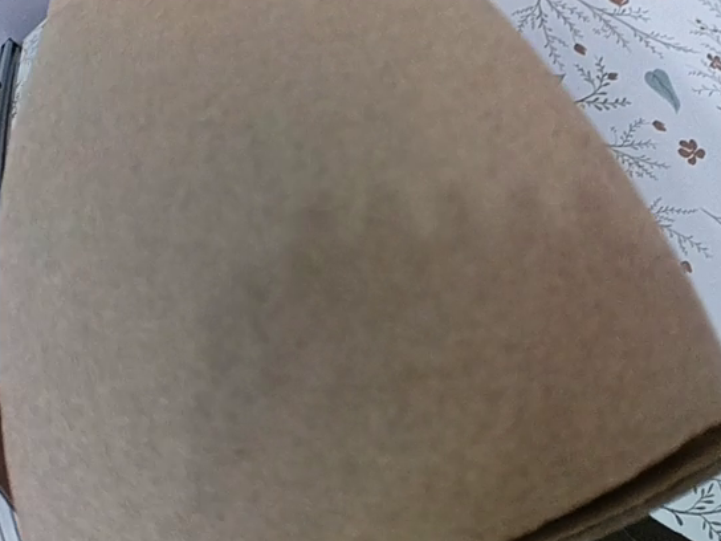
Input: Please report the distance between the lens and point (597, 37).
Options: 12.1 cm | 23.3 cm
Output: 23.3 cm
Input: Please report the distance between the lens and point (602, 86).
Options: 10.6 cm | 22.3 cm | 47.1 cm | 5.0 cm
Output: 22.3 cm
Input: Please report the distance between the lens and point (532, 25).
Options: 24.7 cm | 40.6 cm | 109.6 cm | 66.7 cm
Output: 24.7 cm
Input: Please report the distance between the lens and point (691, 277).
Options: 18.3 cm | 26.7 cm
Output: 18.3 cm
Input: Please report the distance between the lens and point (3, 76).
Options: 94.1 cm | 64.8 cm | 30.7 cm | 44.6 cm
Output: 44.6 cm
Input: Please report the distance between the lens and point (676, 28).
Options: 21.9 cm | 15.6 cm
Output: 21.9 cm
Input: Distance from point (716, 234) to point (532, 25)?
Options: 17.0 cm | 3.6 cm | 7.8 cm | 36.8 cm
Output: 17.0 cm
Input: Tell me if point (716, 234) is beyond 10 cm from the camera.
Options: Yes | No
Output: Yes
